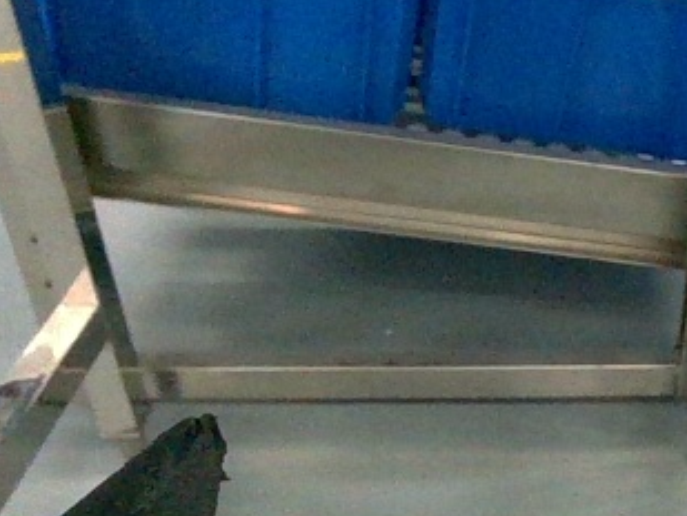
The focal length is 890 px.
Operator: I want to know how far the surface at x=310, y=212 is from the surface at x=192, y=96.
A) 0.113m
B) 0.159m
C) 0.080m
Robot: B
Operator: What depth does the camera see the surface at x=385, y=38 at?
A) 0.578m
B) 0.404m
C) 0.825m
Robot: C
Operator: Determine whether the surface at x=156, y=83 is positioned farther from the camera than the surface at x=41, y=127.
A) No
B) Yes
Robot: B
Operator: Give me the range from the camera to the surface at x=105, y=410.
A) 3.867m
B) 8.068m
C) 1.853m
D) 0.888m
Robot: D
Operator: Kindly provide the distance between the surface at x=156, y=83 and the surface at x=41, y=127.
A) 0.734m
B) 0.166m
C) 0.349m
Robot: B
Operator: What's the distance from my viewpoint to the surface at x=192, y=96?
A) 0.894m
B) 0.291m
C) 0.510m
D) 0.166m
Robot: A
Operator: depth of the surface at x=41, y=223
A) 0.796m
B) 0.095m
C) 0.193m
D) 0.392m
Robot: A
